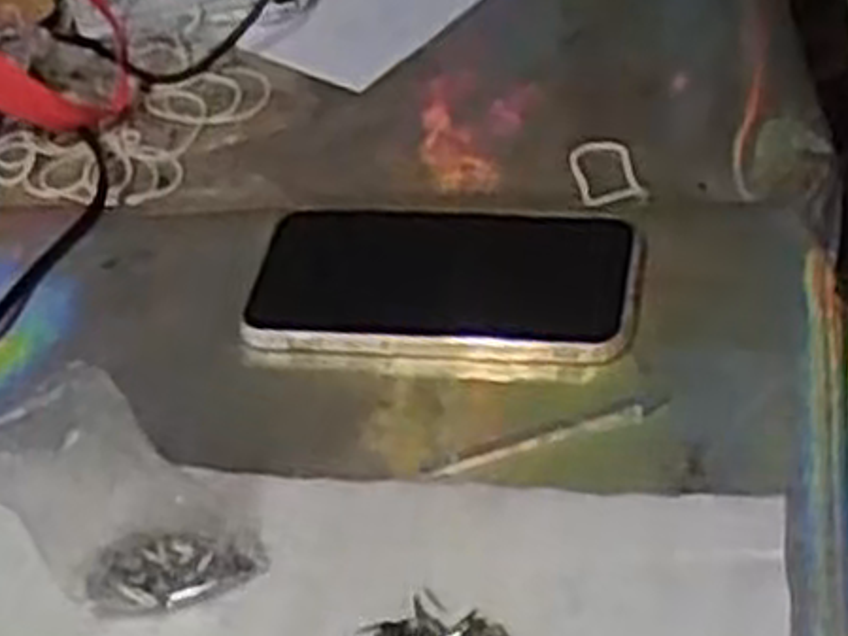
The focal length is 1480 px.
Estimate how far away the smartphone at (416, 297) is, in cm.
57.6
